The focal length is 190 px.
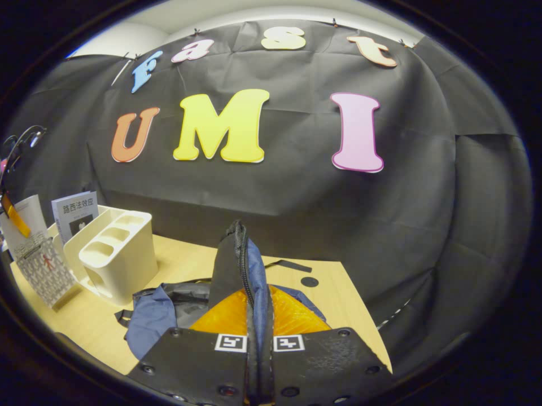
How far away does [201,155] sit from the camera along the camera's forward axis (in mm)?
591

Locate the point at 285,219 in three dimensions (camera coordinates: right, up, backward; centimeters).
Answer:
(4.8, -5.7, -57.7)

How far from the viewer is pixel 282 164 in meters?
0.55

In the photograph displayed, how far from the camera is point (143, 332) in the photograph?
17.7 centimetres

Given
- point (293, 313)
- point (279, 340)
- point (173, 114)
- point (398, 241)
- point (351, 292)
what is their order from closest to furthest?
point (279, 340)
point (293, 313)
point (351, 292)
point (398, 241)
point (173, 114)

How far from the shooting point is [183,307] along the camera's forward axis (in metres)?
0.29

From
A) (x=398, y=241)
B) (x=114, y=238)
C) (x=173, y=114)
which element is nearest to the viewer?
(x=114, y=238)

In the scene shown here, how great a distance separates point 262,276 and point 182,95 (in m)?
0.80

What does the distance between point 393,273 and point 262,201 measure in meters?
0.56

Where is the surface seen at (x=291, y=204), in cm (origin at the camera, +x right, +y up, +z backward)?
(6.3, -0.5, -56.1)

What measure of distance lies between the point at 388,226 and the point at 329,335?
1.925 feet

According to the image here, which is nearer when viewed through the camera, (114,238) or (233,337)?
(233,337)

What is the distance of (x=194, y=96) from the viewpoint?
1.863 feet

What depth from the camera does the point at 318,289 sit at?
0.45 metres

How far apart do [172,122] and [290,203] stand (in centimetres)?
57.6

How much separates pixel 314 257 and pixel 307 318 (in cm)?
56.5

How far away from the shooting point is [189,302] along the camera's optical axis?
1.022 ft

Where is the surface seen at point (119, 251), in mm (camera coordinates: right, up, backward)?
(-283, -96, -248)

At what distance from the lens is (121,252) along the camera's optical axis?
0.26 metres

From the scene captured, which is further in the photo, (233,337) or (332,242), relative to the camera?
(332,242)

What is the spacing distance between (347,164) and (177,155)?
578 millimetres

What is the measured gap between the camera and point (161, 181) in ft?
2.05

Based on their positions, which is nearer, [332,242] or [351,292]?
[351,292]
